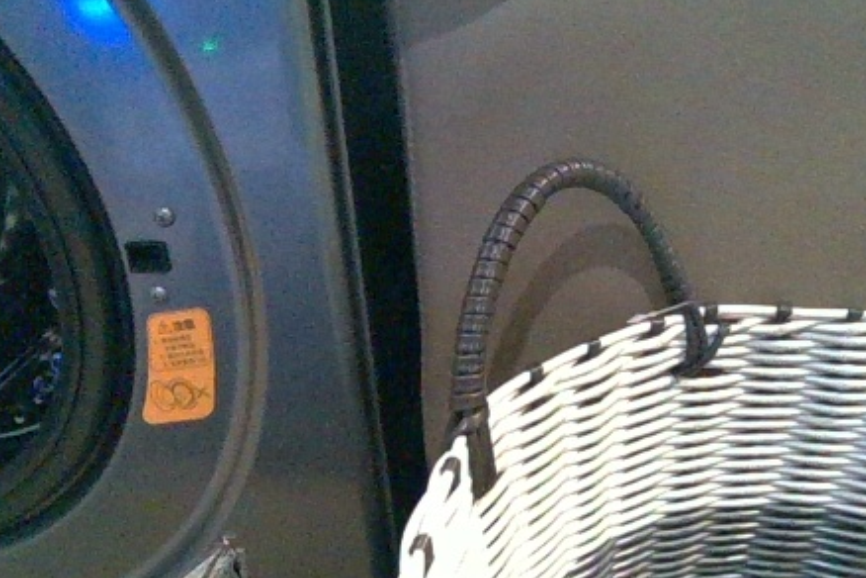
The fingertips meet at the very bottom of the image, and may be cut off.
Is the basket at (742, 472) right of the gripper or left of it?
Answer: right
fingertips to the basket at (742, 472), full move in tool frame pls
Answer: 12.6 centimetres to the right / 17.6 centimetres down / 25.5 centimetres forward
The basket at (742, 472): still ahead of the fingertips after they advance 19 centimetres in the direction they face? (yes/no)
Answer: yes
